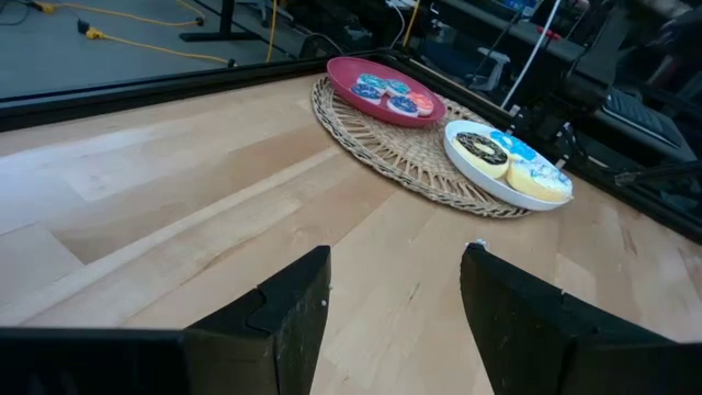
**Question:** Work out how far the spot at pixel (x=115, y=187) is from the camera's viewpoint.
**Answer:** 260 millimetres

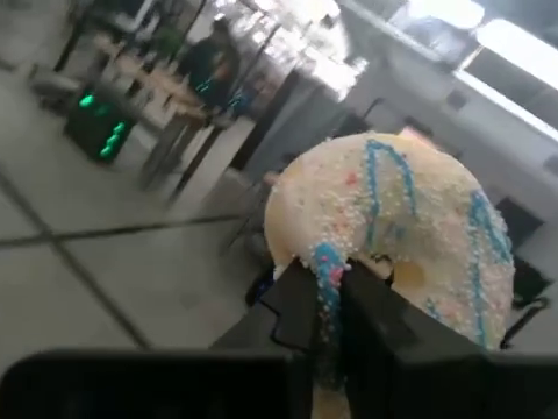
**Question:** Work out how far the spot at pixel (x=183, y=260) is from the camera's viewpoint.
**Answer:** 2923 millimetres

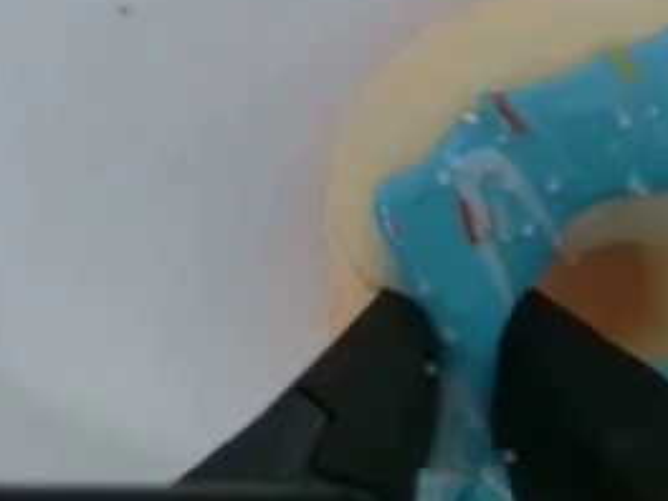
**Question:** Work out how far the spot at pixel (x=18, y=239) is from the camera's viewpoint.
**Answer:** 128 millimetres

